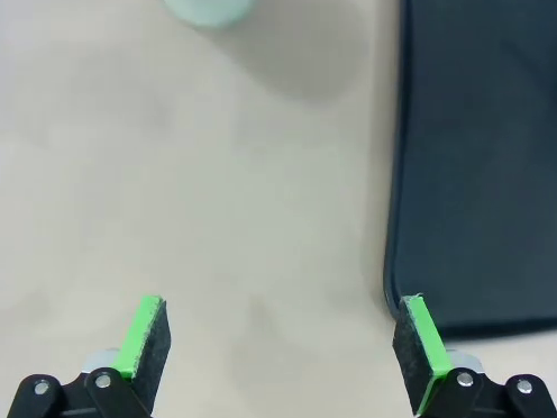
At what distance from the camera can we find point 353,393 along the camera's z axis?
287 mm

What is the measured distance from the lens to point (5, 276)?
247mm

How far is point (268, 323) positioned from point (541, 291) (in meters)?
0.25

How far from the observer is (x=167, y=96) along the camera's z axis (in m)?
0.26

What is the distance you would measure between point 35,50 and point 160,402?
0.897 feet

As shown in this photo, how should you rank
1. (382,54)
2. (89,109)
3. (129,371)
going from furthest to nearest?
1. (382,54)
2. (89,109)
3. (129,371)

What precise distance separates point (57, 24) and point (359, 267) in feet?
0.93

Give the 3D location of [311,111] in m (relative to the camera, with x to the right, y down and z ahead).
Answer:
(0.023, -0.066, 0.272)

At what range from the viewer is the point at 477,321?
0.30 m

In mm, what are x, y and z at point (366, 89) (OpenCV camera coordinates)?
(63, -85, 277)

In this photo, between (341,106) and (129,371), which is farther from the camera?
(341,106)

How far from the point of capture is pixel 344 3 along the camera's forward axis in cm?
27.0

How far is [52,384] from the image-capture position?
84mm

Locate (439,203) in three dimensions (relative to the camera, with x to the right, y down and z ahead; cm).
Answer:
(12.1, -0.4, 28.8)

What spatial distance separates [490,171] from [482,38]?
4.38 inches

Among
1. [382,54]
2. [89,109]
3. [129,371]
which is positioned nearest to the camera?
[129,371]

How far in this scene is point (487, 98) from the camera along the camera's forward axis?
11.42 inches

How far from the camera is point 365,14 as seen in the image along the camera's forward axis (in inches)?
10.75

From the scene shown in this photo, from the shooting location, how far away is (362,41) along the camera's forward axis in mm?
274

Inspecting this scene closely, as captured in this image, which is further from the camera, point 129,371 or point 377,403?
point 377,403

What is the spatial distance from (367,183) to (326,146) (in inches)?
1.56

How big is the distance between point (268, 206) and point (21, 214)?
0.18 m

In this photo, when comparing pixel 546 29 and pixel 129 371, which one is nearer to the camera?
pixel 129 371
